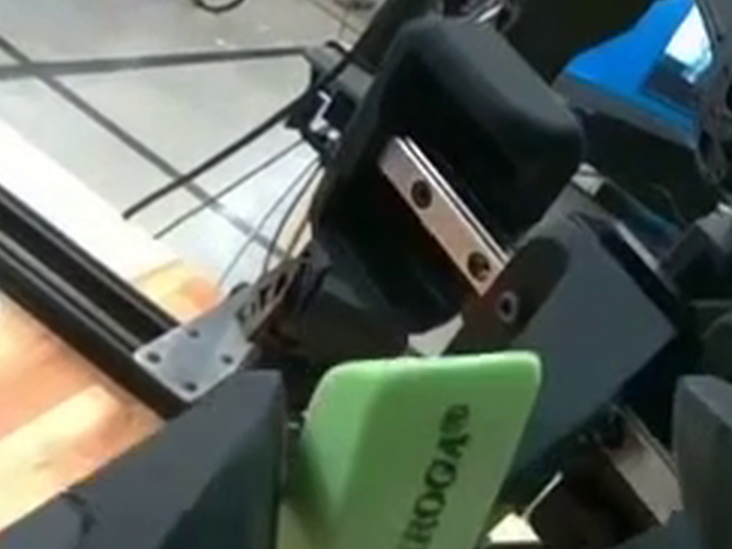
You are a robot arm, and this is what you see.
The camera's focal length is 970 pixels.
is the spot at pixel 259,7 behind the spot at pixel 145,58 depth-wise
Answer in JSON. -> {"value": true}
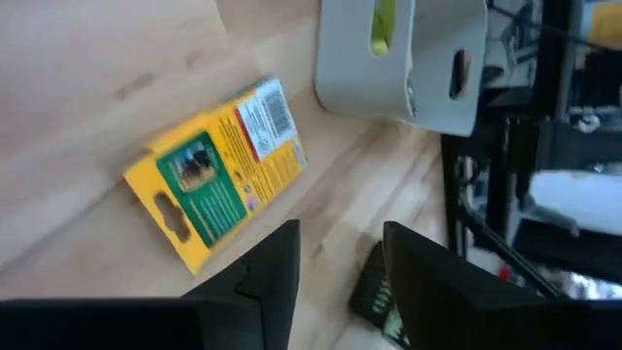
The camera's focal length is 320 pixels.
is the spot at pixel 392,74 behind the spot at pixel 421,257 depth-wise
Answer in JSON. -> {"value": true}
